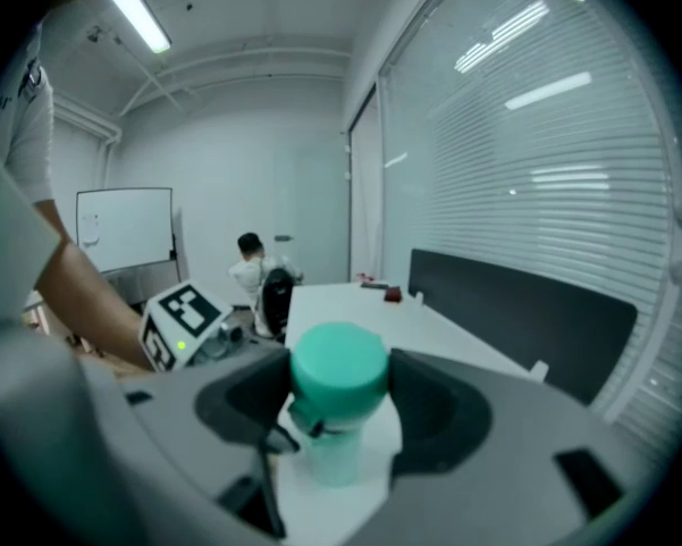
estimated depth of the lid at pixel (337, 368) (cm) ... 8
the spot at (341, 122) or the spot at (314, 395) nearer camera ... spot at (314, 395)
d(the lid at pixel (337, 368), the spot at (280, 194)) (cm) ... 223
